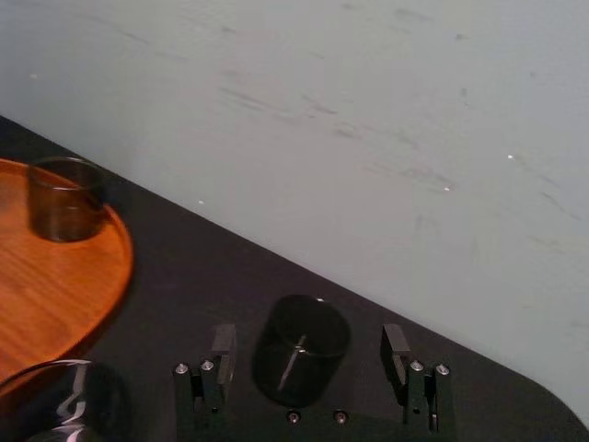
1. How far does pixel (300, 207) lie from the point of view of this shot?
44.7 centimetres.
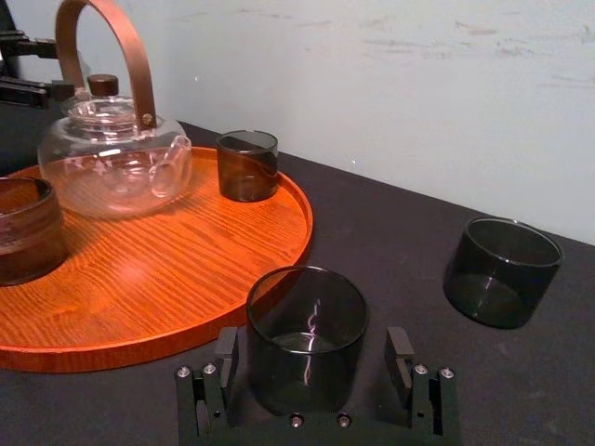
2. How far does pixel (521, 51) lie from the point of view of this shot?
35.6 centimetres.
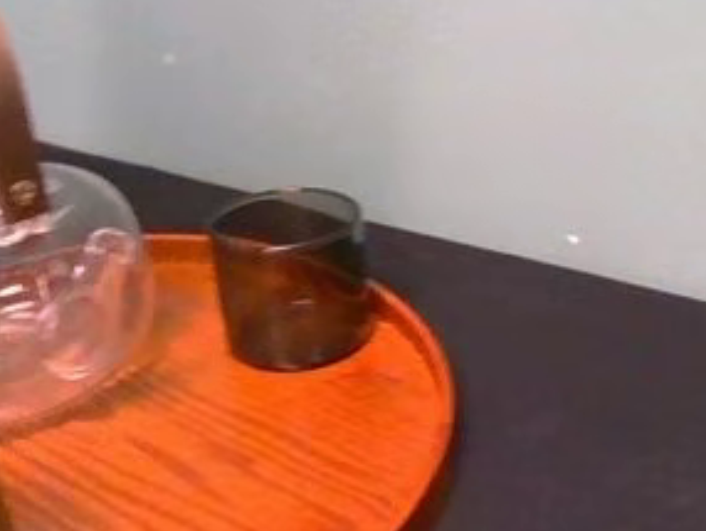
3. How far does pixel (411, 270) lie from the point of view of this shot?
53.0 centimetres.
